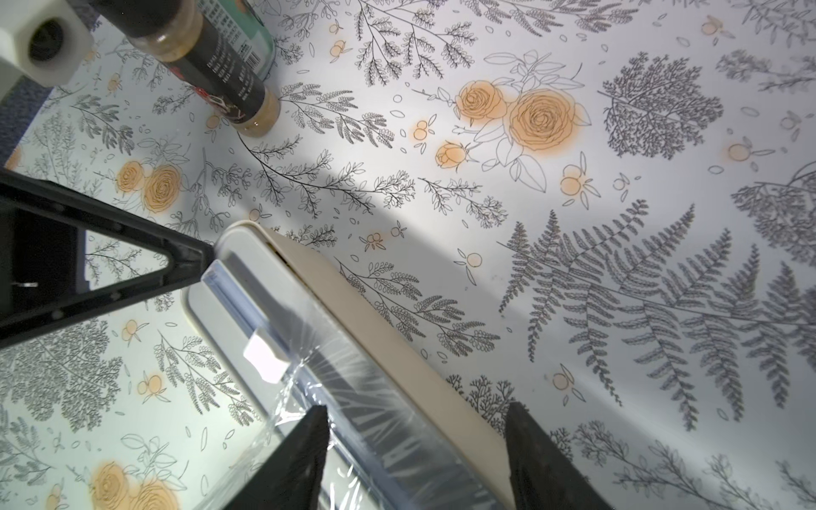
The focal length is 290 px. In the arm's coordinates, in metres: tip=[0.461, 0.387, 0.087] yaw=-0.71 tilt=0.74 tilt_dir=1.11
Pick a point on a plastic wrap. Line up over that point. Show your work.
Plastic wrap: pixel (352, 398)
Going straight down, the gripper lands at: (415, 417)
Offset right in the image ~ -0.023 m
Offset up in the image ~ 0.005 m
Image right, in the arm's axes = (cos(yaw), sin(yaw)) = (cos(-0.71), sin(-0.71)) = (0.758, -0.652)
Image up, in the arm's axes = (-sin(yaw), cos(yaw)) = (0.652, 0.758)
Move = offset right * image right + offset up * image up = -0.023 * (0.758, -0.652) + 0.005 * (0.652, 0.758) = (-0.014, 0.019) m
Goal = tip + move = (0.461, 0.387) + (-0.014, 0.019) = (0.447, 0.406) m
Length of the move = sqrt((-0.014)**2 + 0.019**2) = 0.024 m
Lined up before the move (within 0.02 m)? 0.024 >= 0.02, so no
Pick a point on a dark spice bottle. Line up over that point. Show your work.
Dark spice bottle: pixel (213, 57)
Going straight down, the gripper lands at: (415, 417)
Offset right in the image ~ -0.124 m
Offset up in the image ~ 0.173 m
Image right, in the arm's axes = (cos(yaw), sin(yaw)) = (cos(-0.71), sin(-0.71)) = (0.758, -0.652)
Image up, in the arm's axes = (-sin(yaw), cos(yaw)) = (0.652, 0.758)
Move = offset right * image right + offset up * image up = -0.124 * (0.758, -0.652) + 0.173 * (0.652, 0.758) = (0.019, 0.212) m
Goal = tip + move = (0.461, 0.387) + (0.019, 0.212) = (0.480, 0.599) m
Length of the move = sqrt(0.019**2 + 0.212**2) = 0.213 m
Lined up before the move (within 0.02 m)? 0.213 >= 0.02, so no
